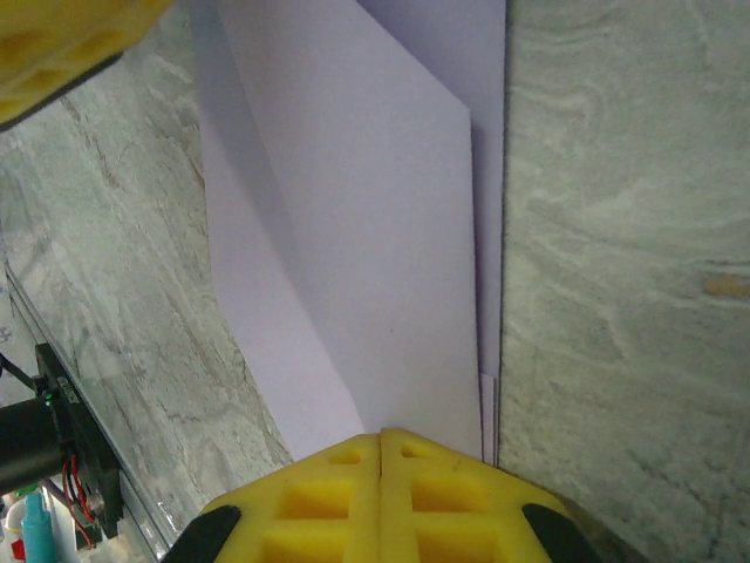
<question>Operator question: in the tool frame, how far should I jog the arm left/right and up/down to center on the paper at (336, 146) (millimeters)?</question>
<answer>Left by 9 millimeters, up by 57 millimeters.</answer>
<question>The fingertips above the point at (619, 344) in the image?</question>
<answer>No.</answer>
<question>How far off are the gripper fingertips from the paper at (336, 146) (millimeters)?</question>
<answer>About 64 millimeters.</answer>
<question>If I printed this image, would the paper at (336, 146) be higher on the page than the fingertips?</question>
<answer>Yes.</answer>
